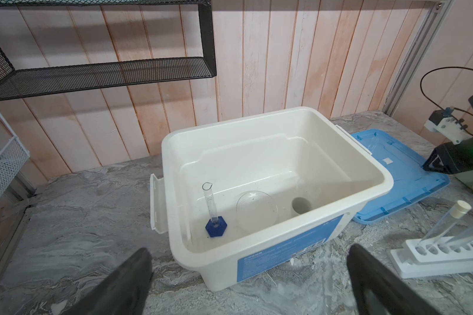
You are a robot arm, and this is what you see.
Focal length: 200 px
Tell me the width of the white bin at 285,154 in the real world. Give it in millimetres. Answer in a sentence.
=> The width across the white bin at 285,154 works out to 352 millimetres.
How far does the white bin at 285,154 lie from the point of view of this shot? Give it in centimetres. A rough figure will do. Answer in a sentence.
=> From the viewpoint of this photo, the white bin at 285,154 is 50 centimetres away.
